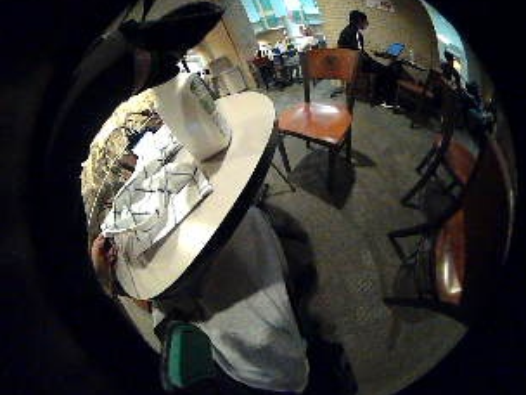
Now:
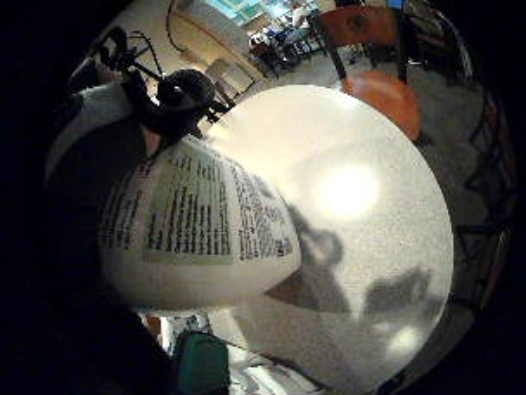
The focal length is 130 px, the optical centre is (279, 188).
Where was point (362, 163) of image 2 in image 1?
[251, 111]
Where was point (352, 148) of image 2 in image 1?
[251, 108]
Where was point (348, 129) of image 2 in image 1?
[255, 104]
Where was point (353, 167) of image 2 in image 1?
[248, 112]
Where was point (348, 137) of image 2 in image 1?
[253, 106]
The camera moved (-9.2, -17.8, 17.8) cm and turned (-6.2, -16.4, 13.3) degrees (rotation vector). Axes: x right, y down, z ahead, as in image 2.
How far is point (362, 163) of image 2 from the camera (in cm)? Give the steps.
In image 1: (251, 111)
Lens distortion: too large to triangulate
Depth ≈ 8.7 cm
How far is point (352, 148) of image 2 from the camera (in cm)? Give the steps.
In image 1: (251, 108)
Lens distortion: too large to triangulate
Depth ≈ 9.6 cm
